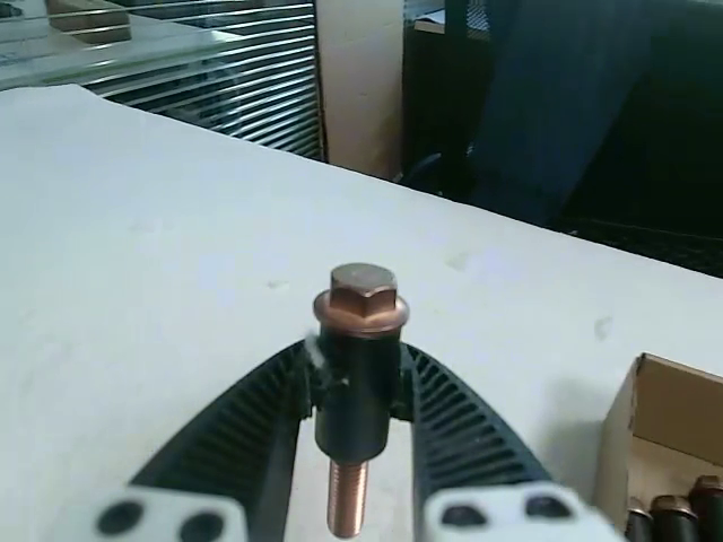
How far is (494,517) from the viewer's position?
0.075 m

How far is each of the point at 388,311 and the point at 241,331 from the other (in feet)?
0.794

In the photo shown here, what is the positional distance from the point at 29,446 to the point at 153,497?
22.9 centimetres

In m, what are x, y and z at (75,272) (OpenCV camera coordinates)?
(-0.215, 0.001, 0.373)

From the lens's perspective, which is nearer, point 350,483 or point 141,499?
point 141,499

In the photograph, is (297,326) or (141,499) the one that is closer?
(141,499)

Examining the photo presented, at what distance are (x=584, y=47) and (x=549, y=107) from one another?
0.071 meters

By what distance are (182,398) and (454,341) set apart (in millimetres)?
177

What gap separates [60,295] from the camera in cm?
35.2

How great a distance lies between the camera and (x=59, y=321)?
33.0 centimetres

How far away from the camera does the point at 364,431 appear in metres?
0.126

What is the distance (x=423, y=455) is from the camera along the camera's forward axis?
0.303 ft

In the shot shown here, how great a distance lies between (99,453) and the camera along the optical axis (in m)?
0.256

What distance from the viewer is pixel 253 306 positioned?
0.363m

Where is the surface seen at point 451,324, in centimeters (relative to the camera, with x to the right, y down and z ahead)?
(5.8, 3.8, 36.3)

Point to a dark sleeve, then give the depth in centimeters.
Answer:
[351,411], 12.3 centimeters

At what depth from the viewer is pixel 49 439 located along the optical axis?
25.8 centimetres

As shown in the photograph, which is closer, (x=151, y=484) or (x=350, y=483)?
(x=151, y=484)

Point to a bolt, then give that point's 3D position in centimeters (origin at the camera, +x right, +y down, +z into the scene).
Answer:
[362, 299], at (-0.2, 0.6, 11.4)
